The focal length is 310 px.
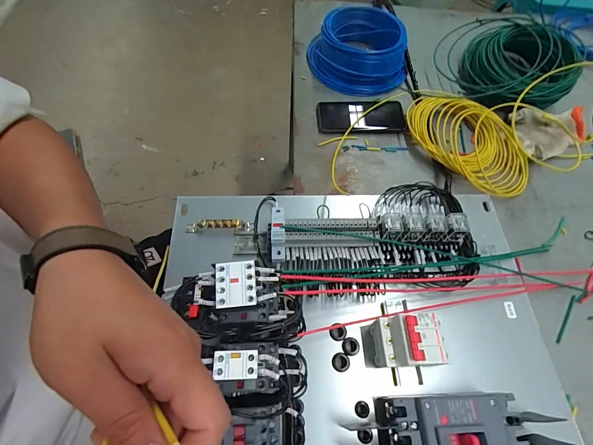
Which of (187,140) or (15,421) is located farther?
(187,140)

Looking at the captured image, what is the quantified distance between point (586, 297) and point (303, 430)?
44.8 centimetres

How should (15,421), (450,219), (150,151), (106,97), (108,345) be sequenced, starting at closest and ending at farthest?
1. (108,345)
2. (15,421)
3. (450,219)
4. (150,151)
5. (106,97)

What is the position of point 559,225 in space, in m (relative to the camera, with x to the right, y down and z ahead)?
(0.437, 0.005, 0.512)

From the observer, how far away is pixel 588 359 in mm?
417

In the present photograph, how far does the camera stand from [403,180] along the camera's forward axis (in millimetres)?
531

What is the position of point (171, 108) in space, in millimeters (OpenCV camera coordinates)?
(-549, -501, 1353)

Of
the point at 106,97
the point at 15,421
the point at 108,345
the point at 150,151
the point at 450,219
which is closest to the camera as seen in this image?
the point at 108,345

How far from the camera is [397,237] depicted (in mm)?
416

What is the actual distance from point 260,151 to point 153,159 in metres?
0.424

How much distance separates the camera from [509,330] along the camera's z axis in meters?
0.416

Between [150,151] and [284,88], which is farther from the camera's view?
[284,88]

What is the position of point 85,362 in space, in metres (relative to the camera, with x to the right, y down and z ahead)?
(-0.107, 0.071, 0.157)

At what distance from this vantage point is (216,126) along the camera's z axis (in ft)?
4.448

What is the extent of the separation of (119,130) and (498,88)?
1.327 metres

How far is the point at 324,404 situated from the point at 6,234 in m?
0.364

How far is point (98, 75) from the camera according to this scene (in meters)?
1.361

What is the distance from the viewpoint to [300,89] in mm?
616

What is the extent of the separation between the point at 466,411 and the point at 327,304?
0.611ft

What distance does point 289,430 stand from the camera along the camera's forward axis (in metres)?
0.349

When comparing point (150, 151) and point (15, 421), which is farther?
point (150, 151)

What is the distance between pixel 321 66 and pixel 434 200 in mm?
348

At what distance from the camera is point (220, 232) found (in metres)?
0.457
